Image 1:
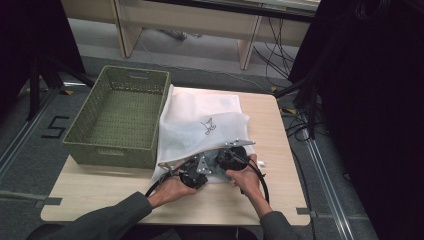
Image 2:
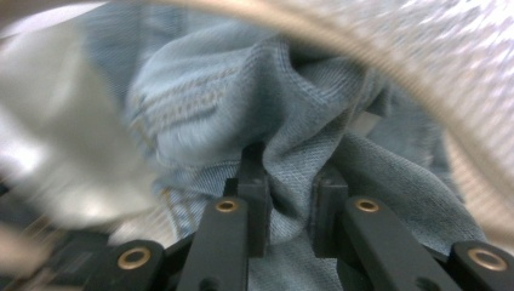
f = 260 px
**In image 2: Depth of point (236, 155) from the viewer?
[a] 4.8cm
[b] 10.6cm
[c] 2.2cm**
[b]

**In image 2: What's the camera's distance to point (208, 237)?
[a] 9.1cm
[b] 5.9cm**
[b]

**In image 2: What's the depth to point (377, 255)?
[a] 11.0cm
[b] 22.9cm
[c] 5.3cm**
[c]

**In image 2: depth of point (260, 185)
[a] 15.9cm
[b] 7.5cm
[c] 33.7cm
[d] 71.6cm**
[b]

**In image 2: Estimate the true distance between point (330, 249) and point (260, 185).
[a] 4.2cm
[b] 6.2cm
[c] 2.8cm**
[c]

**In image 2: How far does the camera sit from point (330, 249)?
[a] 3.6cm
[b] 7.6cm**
[b]

